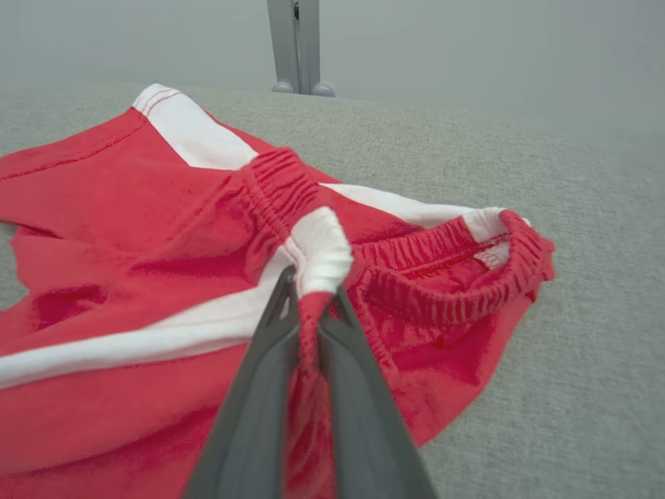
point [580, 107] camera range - 52.9 cm
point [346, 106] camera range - 29.0 cm
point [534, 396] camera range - 13.7 cm
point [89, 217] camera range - 17.0 cm
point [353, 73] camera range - 55.0 cm
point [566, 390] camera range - 13.9 cm
